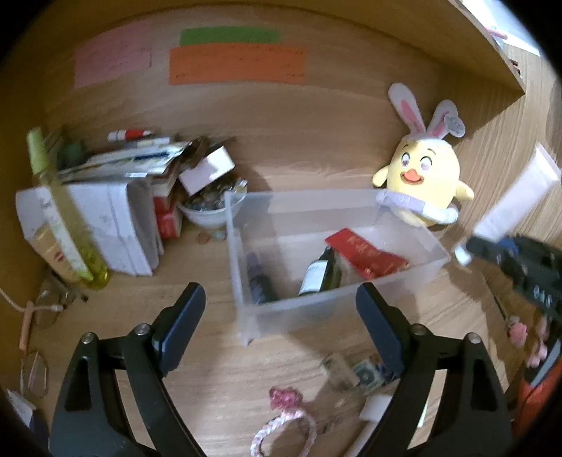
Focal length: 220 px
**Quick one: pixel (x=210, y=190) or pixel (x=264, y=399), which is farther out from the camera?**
Pixel (x=210, y=190)

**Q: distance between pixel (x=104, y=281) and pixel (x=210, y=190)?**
202 mm

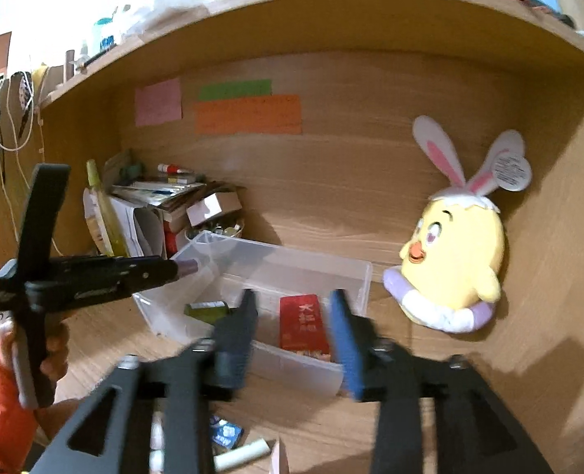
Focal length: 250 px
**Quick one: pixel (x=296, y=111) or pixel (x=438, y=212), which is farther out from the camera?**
Pixel (x=296, y=111)

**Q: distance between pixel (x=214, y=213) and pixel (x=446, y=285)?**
353 mm

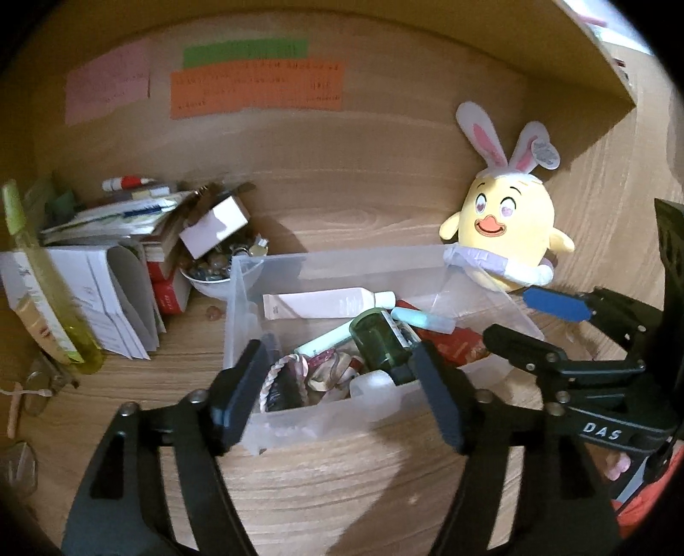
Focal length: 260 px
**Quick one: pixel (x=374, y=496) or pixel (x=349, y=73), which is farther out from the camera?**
Pixel (x=349, y=73)

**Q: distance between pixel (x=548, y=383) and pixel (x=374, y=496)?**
144 mm

